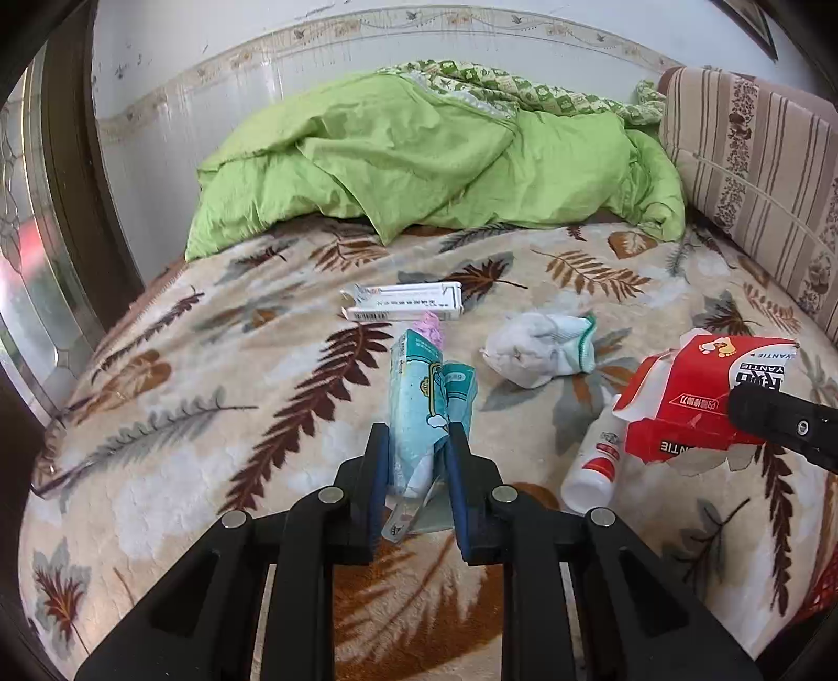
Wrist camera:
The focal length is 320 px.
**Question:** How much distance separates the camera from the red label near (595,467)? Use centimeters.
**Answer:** 14

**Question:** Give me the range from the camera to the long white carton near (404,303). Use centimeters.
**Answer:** 32

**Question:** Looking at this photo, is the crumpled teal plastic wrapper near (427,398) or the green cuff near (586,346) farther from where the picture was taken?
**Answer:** green cuff

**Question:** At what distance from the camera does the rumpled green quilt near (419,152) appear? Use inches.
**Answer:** 18

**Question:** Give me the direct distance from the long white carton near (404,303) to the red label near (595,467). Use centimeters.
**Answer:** 23

